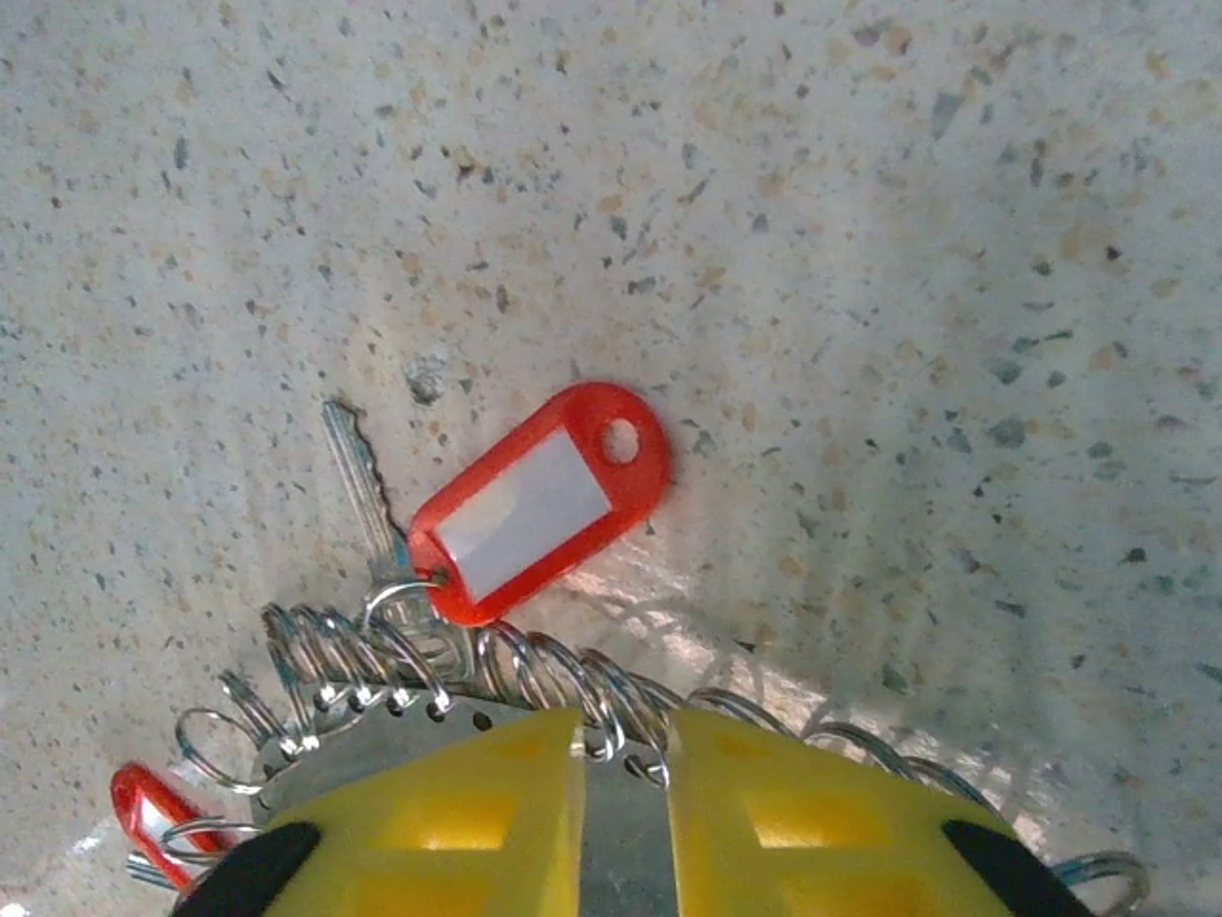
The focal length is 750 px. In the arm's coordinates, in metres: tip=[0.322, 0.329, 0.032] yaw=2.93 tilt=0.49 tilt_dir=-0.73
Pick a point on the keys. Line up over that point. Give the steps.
Keys: at (358, 478)
Where the gripper would land: (682, 671)
Error right in the image ≈ -0.060 m
Error up in the image ≈ 0.024 m
Image right, in the arm's axes = (cos(yaw), sin(yaw)) = (cos(2.93), sin(2.93)) = (-0.978, 0.210)
Image up, in the arm's axes = (-sin(yaw), cos(yaw)) = (-0.210, -0.978)
Move = error right × image right + error up × image up = -0.060 × (-0.978, 0.210) + 0.024 × (-0.210, -0.978) = (0.054, -0.036) m
Target = tip + move = (0.322, 0.329) + (0.054, -0.036) = (0.376, 0.293) m
Length of the move = √(0.054² + (-0.036)²) = 0.065 m
Lined up before moving (within 0.02 m)? 0.065 ≥ 0.02, so no
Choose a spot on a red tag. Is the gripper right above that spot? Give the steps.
Red tag: at (541, 499)
Where the gripper would land: (682, 671)
Error right in the image ≈ -0.023 m
Error up in the image ≈ 0.025 m
Image right, in the arm's axes = (cos(yaw), sin(yaw)) = (cos(2.93), sin(2.93)) = (-0.978, 0.210)
Image up, in the arm's axes = (-sin(yaw), cos(yaw)) = (-0.210, -0.978)
Move = error right × image right + error up × image up = -0.023 × (-0.978, 0.210) + 0.025 × (-0.210, -0.978) = (0.017, -0.029) m
Target = tip + move = (0.322, 0.329) + (0.017, -0.029) = (0.339, 0.300) m
Length of the move = √(0.017² + (-0.029)²) = 0.034 m
Lined up (within 0.02 m)? 0.034 ≥ 0.02, so no
